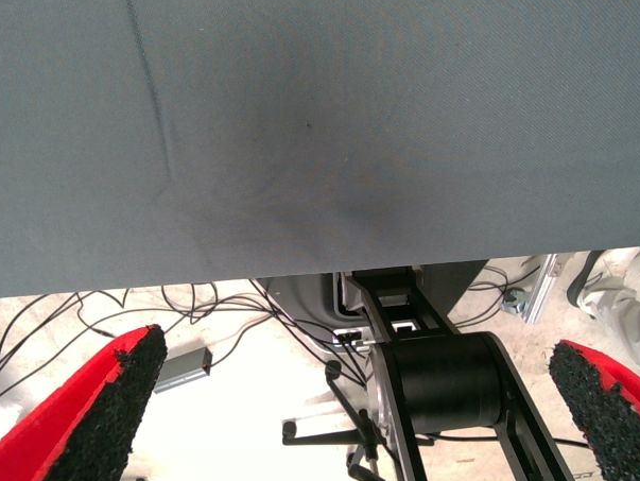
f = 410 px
Need to know the nearer one: the black stand at (442, 384) or point (379, 230).
point (379, 230)
Estimate the true distance between point (593, 122) and the black stand at (442, 384). Use centimetres. No need to be exact.
38
From this vantage point, how far off is point (228, 385), in centimetres? No need to be exact.
145
Which sits closer to the camera, point (593, 122) or point (375, 373), in this frame?
point (593, 122)
